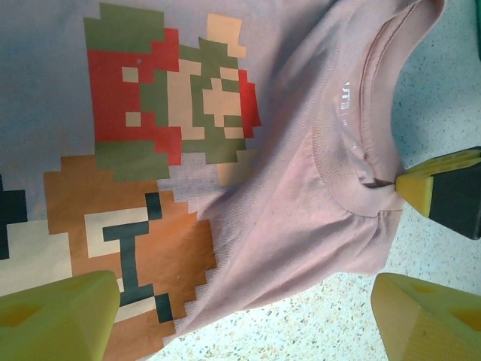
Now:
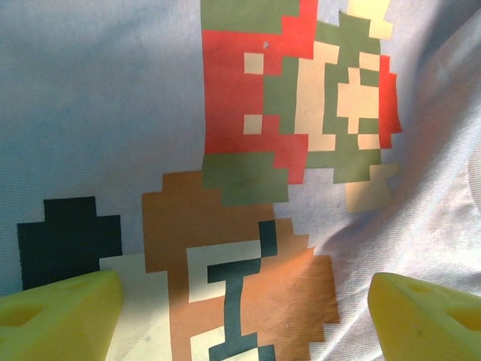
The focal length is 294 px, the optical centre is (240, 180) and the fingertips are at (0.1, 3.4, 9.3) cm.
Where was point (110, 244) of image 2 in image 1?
[16, 212]
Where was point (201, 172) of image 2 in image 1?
[93, 156]
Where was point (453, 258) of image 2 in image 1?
[309, 218]
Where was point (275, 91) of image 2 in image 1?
[149, 95]
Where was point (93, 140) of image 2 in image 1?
out of view
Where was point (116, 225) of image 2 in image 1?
[22, 197]
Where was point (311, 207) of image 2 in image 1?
[189, 182]
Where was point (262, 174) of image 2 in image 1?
[145, 157]
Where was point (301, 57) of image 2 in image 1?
[169, 70]
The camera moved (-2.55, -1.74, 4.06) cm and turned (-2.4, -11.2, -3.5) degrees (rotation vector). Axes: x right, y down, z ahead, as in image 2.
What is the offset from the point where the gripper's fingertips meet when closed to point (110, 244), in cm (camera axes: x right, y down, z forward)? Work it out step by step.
Match in image 1: (16, 212)
Lens distortion: small
Without the rotation = (16, 212) rotated by (2.4, 11.2, 3.5) degrees = (95, 186)
Shift in y = 186 - 244 = -58 px
Pixels from centre = 186 - 180 = 6 px
Depth = (focal length * move down - pixels from centre * move ahead) / shift = (294 * (-1.74) - 6 * 4.06) / (-58) = (-511.56 - 24.36) / (-58) = -535.92 / (-58) = 9.2 cm
Right of the camera = (x - centre x) * depth / focal length = (110 - 240) * 9.2 / 294 = -4.1 cm
Down from the camera = (y - centre y) * depth / focal length = (244 - 180) * 9.2 / 294 = 2.0 cm
Offset = (right, down, depth) - fingertips = (-4.1, 2.0, 9.2) - (0.1, 3.4, 9.3) = (-4.2, -1.4, -0.1) cm
Between the fingers? maybe
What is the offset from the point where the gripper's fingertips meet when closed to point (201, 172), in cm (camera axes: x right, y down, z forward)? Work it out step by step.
Match in image 1: (93, 156)
Lens distortion: small
Without the rotation = (93, 156) rotated by (2.4, 11.2, 3.5) degrees = (161, 139)
Shift in x = 161 - 201 = -40 px
Pixels from centre = 161 - 240 = -79 px
Depth = (focal length * move right - pixels from centre * move ahead) / shift = (294 * (-2.55) - (-79) * 4.06) / (-40) = (-749.7 - (-320.74)) / (-40) = -428.96 / (-40) = 10.7 cm
Right of the camera = (x - centre x) * depth / focal length = (201 - 240) * 10.7 / 294 = -1.4 cm
Down from the camera = (y - centre y) * depth / focal length = (172 - 180) * 10.7 / 294 = -0.3 cm
Offset = (right, down, depth) - fingertips = (-1.4, -0.3, 10.7) - (0.1, 3.4, 9.3) = (-1.5, -3.7, 1.4) cm
Between the fingers? no
